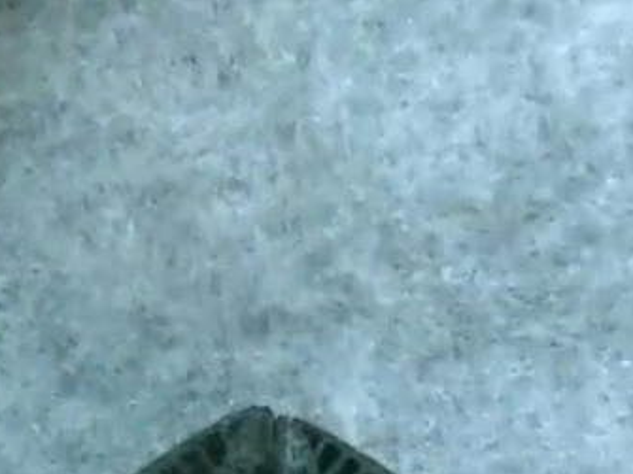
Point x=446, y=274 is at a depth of 140 millimeters.
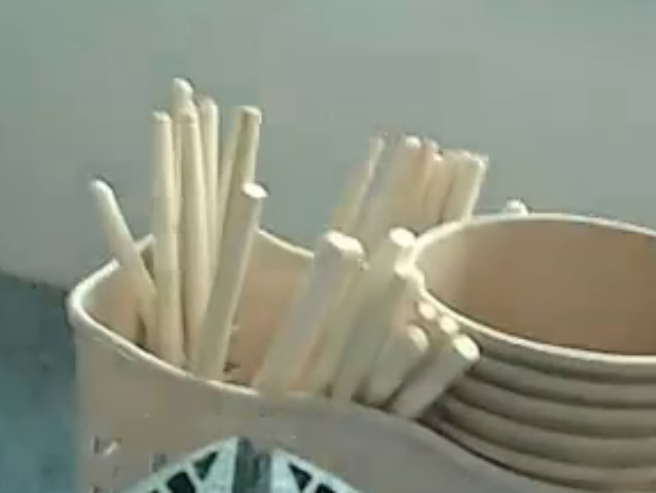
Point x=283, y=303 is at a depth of 287 millimeters.
